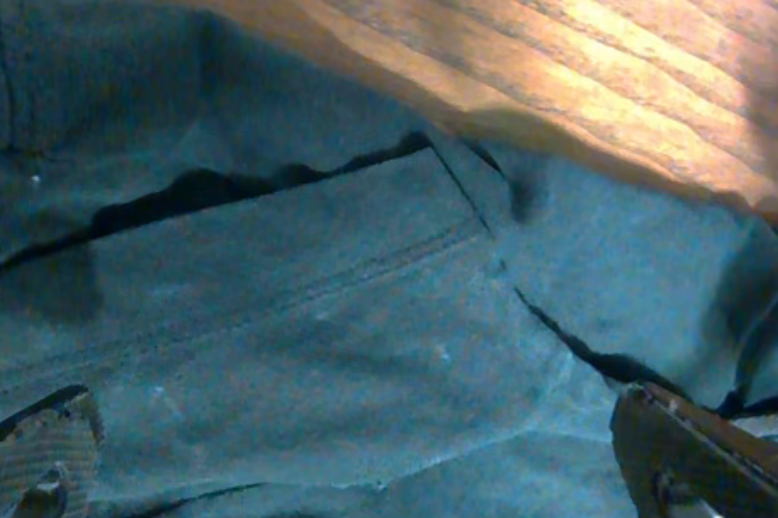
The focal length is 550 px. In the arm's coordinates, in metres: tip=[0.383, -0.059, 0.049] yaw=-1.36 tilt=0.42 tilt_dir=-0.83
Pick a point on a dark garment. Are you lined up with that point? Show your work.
Dark garment: at (345, 296)
Where the gripper would land: (295, 320)
Error right in the picture ≈ 0.013 m
Error up in the picture ≈ 0.004 m
Picture right, in the arm's axes = (cos(yaw), sin(yaw)) = (cos(-1.36), sin(-1.36)) = (0.209, -0.978)
Picture up, in the arm's axes = (-sin(yaw), cos(yaw)) = (0.978, 0.209)
Move = error right * picture right + error up * picture up = 0.013 * (0.209, -0.978) + 0.004 * (0.978, 0.209) = (0.007, -0.012) m
Goal = tip + move = (0.383, -0.059) + (0.007, -0.012) = (0.390, -0.071) m
Length of the move = sqrt(0.007^2 + (-0.012)^2) = 0.014 m
Lined up (within 0.02 m)? 0.014 < 0.02, so yes
